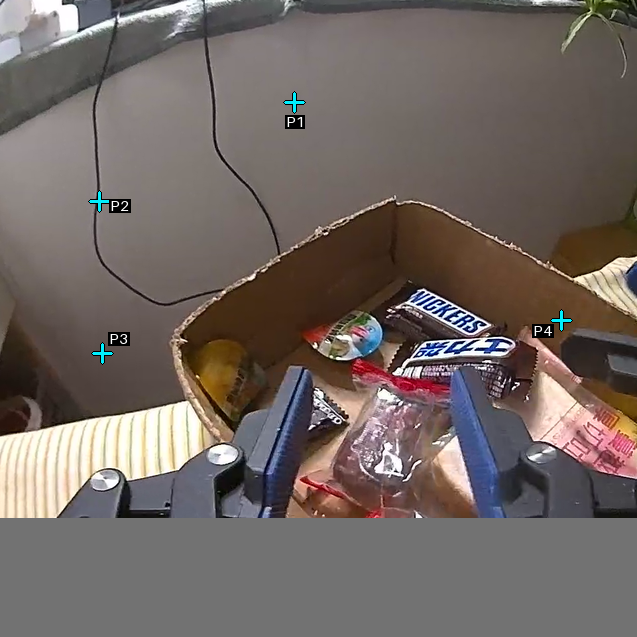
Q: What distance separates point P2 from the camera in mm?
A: 437 mm
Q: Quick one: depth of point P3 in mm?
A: 579 mm
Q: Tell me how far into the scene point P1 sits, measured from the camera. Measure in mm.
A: 439 mm
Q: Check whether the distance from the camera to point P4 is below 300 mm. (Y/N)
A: Y
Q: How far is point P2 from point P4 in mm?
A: 478 mm
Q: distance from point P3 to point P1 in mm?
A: 477 mm
